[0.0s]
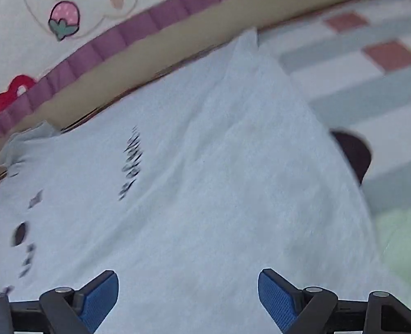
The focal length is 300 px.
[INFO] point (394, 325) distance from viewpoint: 6.9 cm
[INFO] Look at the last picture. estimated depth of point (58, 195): 43.9 cm
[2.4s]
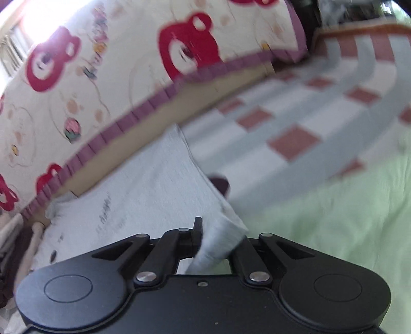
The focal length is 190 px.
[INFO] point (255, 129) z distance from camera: 33.9 cm
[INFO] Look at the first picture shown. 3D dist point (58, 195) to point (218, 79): 30.4 cm
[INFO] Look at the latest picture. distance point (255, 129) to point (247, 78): 29.6 cm
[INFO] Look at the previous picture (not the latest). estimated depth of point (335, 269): 20.3 cm
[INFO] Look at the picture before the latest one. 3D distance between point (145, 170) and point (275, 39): 30.1 cm
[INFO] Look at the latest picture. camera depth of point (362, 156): 17.6 cm
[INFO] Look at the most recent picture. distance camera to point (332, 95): 29.5 cm
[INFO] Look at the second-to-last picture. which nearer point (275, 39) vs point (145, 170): Point (145, 170)
